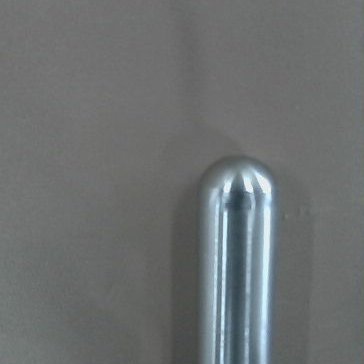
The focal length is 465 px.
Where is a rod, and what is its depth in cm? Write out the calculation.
Position in the image: (237, 272)
Endpoints: (200, 283), (272, 285)
Span in the image = √((272 − 200)² + (285 − 283)²) = 72 px
Actual span ≈ 2.4 cm
Depth = focal length × actual span ÷ span in the image = 465 × 2.4 ÷ 72 = 15.5 cm
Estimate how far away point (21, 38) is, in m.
0.14
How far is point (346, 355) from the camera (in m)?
0.17
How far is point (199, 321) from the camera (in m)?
0.16
